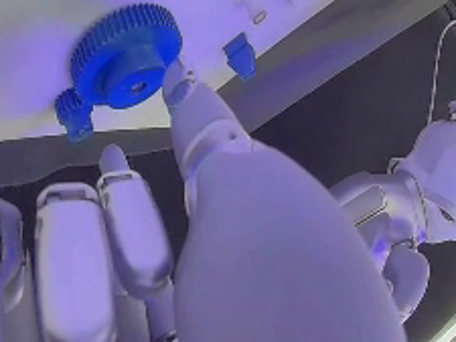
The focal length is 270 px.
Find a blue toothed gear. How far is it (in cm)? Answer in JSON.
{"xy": [124, 57], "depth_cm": 12.2}
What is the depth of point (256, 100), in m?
0.41
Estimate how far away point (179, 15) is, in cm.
13.9
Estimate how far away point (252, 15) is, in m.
0.15
